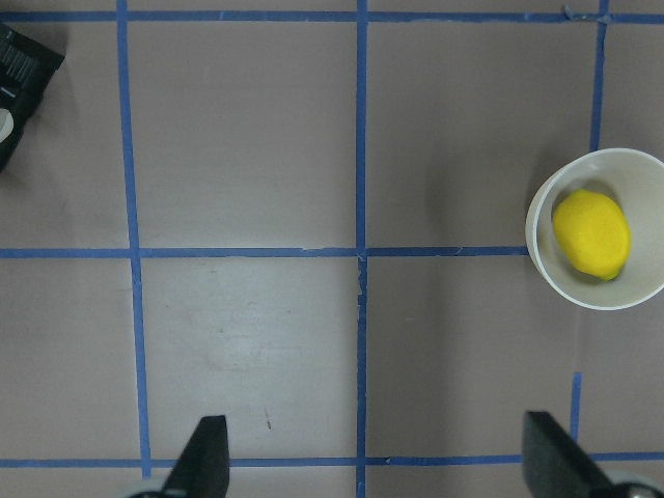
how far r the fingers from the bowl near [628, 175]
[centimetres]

43.4 cm

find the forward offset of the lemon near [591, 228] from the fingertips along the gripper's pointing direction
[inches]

11.8 in

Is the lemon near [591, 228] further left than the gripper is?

nope

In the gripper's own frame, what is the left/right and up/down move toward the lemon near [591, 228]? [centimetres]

23.1 cm to the right, 4.7 cm up

